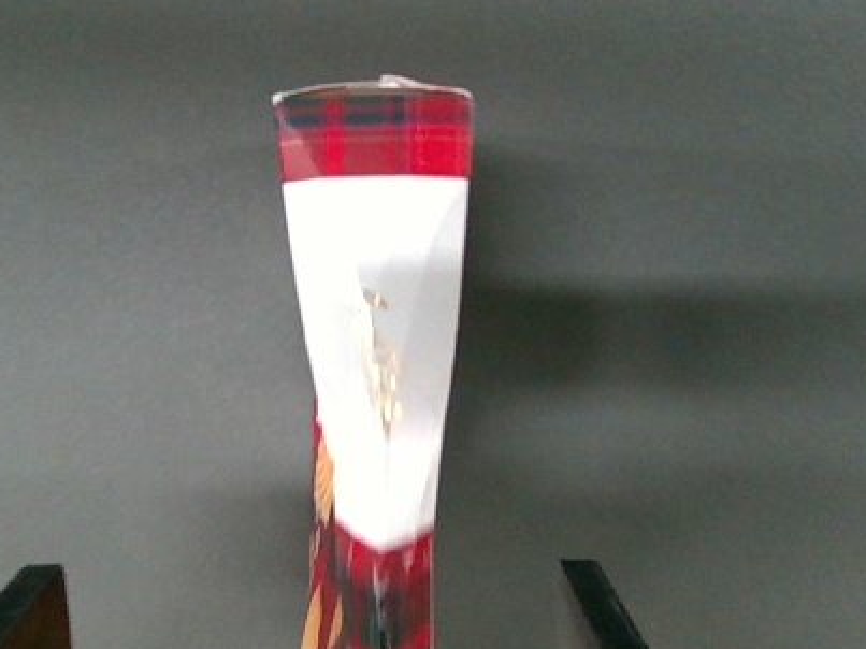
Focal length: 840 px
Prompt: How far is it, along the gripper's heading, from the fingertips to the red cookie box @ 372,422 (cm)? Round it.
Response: 1 cm

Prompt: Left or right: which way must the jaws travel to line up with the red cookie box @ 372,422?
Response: right

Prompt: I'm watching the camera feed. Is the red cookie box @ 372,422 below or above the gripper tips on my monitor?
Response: above

